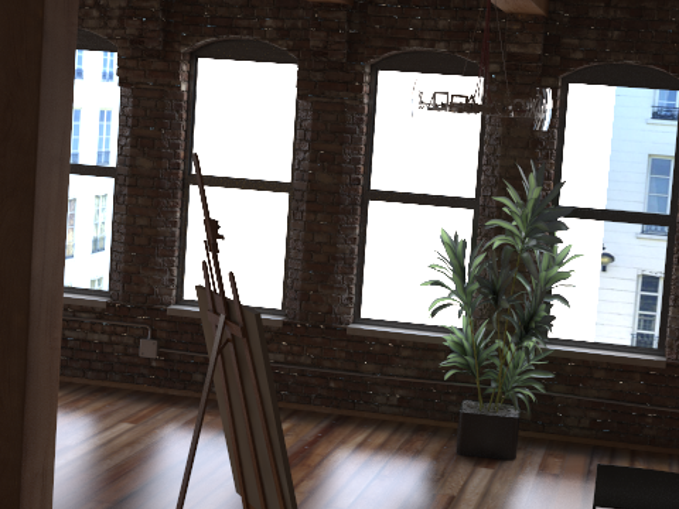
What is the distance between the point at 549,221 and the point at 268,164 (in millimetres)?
2261

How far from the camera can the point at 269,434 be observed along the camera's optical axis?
4.96 meters

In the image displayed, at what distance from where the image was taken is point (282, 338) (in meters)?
9.82

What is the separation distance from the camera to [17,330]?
16.5ft

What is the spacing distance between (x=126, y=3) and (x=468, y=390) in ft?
12.9

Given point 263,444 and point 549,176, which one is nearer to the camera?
point 263,444

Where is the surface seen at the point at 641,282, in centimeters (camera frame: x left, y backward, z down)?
(-226, -924, 21)

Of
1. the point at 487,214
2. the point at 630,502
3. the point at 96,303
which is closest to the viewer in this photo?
the point at 630,502

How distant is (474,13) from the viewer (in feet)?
30.0

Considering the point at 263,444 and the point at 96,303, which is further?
the point at 96,303

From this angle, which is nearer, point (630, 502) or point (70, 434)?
point (630, 502)

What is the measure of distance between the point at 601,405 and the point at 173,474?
3.25 metres

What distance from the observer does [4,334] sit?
5.05m

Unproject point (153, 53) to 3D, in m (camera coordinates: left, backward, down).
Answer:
(1.43, -9.77, -1.56)

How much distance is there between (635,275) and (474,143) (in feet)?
5.15

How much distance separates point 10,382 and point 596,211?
5.36 meters

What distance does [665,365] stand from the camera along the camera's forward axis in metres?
9.09

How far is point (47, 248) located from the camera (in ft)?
16.7

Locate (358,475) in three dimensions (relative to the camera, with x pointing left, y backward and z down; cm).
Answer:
(-13, -816, 143)

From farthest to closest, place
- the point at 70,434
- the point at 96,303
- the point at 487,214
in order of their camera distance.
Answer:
the point at 96,303, the point at 487,214, the point at 70,434

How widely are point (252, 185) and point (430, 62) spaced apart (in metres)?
1.71

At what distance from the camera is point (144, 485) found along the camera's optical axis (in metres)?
7.71

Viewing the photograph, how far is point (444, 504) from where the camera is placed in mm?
7664
